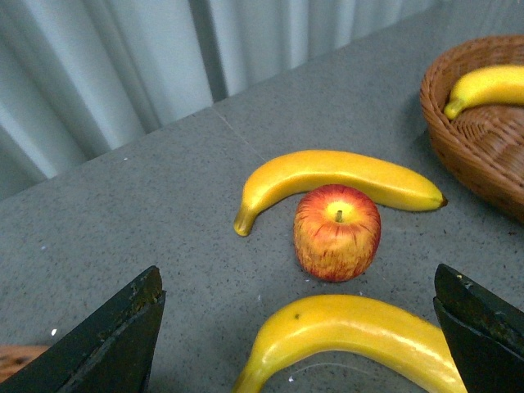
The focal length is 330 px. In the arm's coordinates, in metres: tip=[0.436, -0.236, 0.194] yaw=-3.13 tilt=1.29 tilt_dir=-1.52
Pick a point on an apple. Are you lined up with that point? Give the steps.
Apple: pixel (337, 232)
Spot straight below the gripper: below the image
Gap right in the image: about 0.035 m
Gap up in the image: about 0.088 m
Image right, in the arm's axes = (cos(yaw), sin(yaw)) = (cos(-3.13), sin(-3.13)) = (-1.000, -0.012)
Image up, in the arm's axes = (-sin(yaw), cos(yaw)) = (0.012, -1.000)
Move = gap right * image right + gap up * image up = 0.035 * (-1.000, -0.012) + 0.088 * (0.012, -1.000) = (-0.034, -0.088) m
New position = tip + move = (0.436, -0.236) + (-0.034, -0.088) = (0.402, -0.324) m
Distance to move = sqrt((-0.034)^2 + (-0.088)^2) = 0.094 m
Lined up (within 0.02 m)? 0.094 >= 0.02, so no
